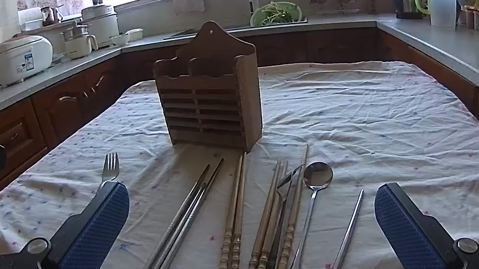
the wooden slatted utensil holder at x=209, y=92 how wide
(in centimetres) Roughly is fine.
16 cm
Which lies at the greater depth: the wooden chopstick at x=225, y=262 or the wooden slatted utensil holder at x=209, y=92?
the wooden slatted utensil holder
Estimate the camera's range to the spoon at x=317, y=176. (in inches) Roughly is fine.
13 in
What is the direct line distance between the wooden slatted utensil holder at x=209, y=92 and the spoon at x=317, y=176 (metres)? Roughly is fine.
0.19 m
